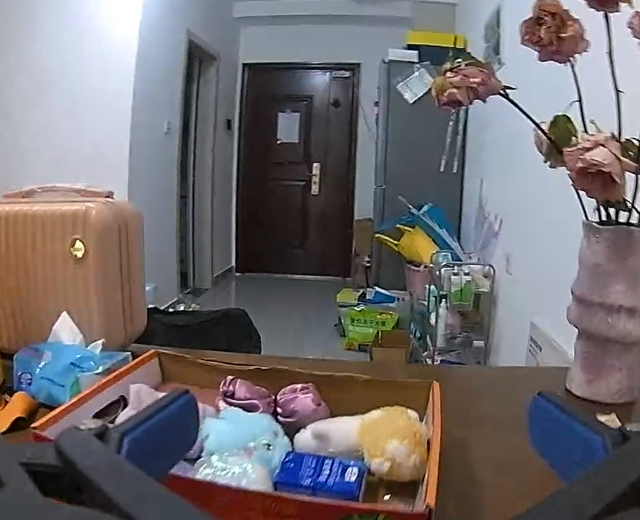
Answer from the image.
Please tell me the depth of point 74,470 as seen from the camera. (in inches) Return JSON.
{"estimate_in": 3.0}
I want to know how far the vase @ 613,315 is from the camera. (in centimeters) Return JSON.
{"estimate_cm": 56.1}
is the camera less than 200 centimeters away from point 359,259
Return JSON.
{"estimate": false}
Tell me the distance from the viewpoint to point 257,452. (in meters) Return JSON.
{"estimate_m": 0.423}
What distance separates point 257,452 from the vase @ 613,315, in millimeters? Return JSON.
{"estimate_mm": 458}
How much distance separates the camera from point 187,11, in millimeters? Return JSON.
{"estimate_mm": 3368}
